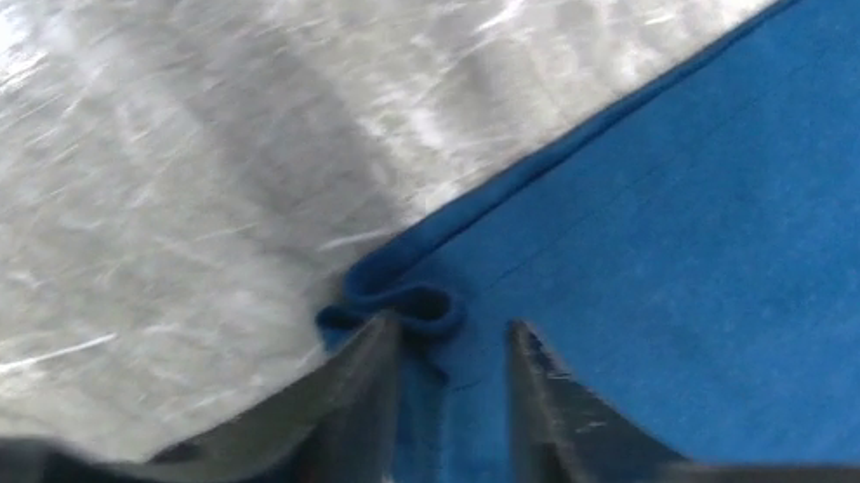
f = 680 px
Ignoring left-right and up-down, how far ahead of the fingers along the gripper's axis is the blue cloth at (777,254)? 5.8 centimeters.
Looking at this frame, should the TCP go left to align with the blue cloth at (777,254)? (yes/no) No.
